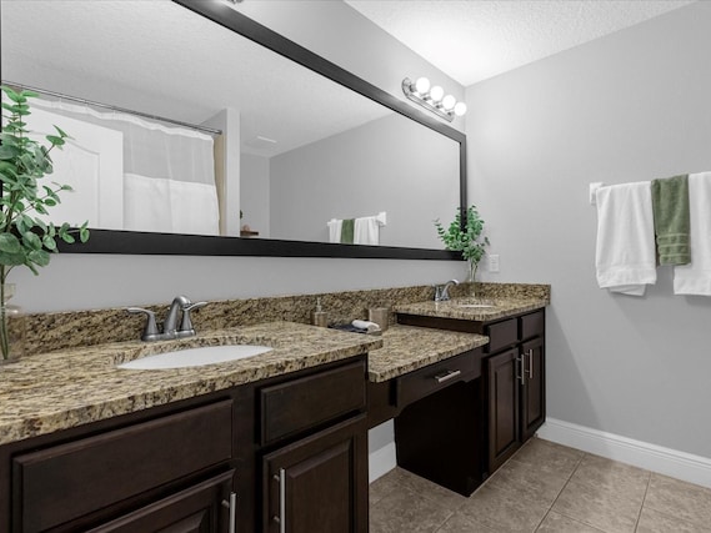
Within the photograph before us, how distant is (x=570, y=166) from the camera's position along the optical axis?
90.2 inches

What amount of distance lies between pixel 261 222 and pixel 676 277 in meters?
2.03

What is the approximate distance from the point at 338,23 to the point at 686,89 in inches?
71.6

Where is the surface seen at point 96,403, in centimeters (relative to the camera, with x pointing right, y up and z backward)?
(-42, -23, -65)

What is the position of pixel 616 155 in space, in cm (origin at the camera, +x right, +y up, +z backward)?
(149, 64, -213)

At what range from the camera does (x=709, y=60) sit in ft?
6.07

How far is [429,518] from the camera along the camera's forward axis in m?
1.66

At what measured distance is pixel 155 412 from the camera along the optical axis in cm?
73

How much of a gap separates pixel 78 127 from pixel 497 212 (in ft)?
7.59

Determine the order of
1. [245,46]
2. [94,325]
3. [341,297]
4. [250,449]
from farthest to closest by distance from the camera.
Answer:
1. [341,297]
2. [245,46]
3. [94,325]
4. [250,449]

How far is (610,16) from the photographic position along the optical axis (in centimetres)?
202

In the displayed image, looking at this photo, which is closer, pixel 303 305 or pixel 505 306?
pixel 303 305

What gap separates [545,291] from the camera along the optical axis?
2379 millimetres

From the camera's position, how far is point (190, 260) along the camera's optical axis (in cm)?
134

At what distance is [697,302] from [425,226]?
147 centimetres

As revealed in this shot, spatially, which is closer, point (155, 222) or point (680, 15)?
point (155, 222)

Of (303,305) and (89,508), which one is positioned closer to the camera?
(89,508)

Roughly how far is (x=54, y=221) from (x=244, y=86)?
81 centimetres

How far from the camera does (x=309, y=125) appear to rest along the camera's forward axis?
5.70 ft

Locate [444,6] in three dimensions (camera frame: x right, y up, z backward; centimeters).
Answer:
(46, 134, -195)

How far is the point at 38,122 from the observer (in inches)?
41.6

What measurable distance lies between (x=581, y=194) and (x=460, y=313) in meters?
1.17

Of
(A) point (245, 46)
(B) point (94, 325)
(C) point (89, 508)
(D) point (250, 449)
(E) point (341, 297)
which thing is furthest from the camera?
(E) point (341, 297)
